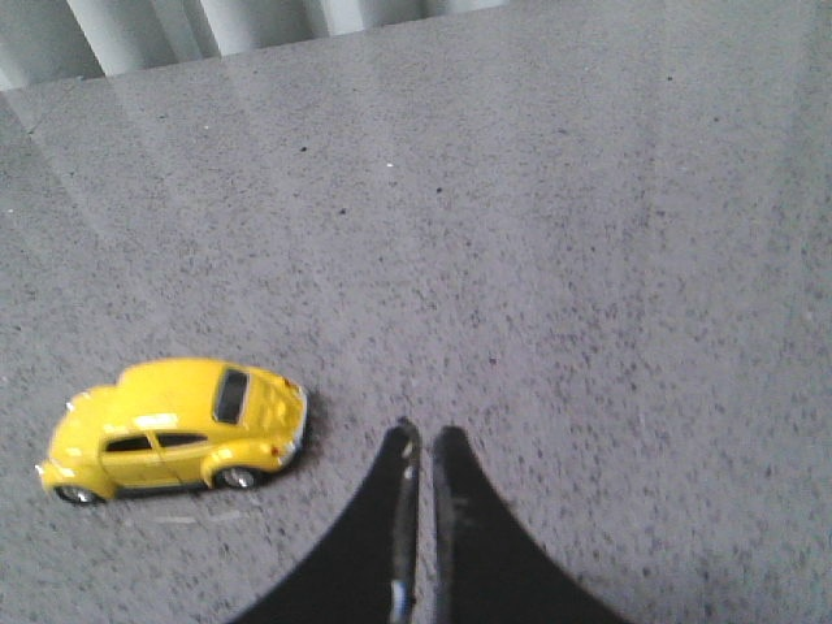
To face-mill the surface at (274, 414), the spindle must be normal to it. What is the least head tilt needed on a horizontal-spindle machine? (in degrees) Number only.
47
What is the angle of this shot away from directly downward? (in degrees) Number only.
47
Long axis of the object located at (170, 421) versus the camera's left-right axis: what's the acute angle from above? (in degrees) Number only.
3
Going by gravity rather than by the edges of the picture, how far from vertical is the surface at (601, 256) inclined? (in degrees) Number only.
90
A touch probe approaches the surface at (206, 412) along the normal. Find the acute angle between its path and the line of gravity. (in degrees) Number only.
23
